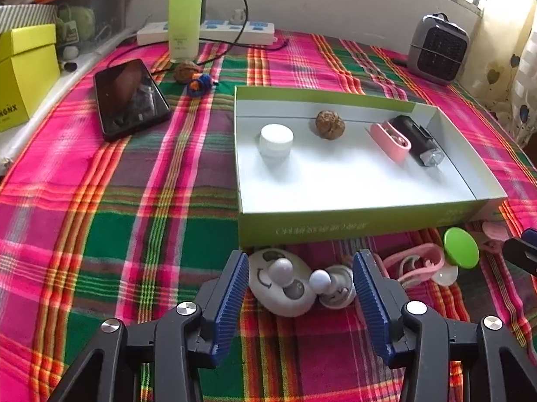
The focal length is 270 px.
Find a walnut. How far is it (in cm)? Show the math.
Pixel: (329, 124)
Edge pixels: (317, 114), (340, 136)
Size in the image = √((340 - 317)² + (136 - 114)²) = 32 px
True size ≈ 2.9 cm
Depth = focal length × true size / size in the image = 270 × 2.9 / 32 = 24.5 cm
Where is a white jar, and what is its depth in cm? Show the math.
Pixel: (275, 141)
Edge pixels: (259, 139), (292, 142)
Size in the image = √((292 - 259)² + (142 - 139)²) = 33 px
True size ≈ 2.6 cm
Depth = focal length × true size / size in the image = 270 × 2.6 / 33 = 21.3 cm
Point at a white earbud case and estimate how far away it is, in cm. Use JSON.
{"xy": [274, 286], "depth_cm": 12.9}
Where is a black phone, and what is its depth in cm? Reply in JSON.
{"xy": [129, 100], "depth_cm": 23.2}
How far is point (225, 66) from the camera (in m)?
0.331
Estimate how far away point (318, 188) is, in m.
0.208
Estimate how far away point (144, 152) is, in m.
0.202
